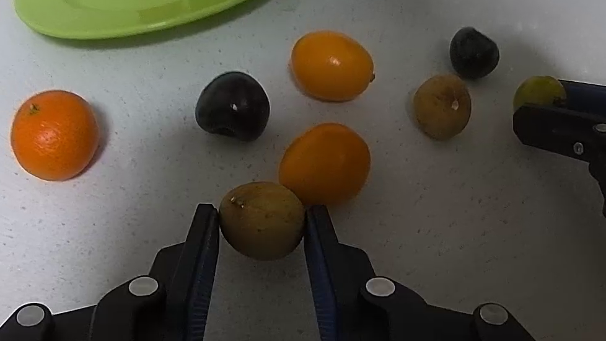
will need to grip the dark fruit at <232, 105>, how wide is it
Round it.
=> 3 centimetres
Roughly how far is the brown round fruit at <259, 214> from the dark fruit at <232, 105> in the actual scene? Round it.
=> 5 centimetres
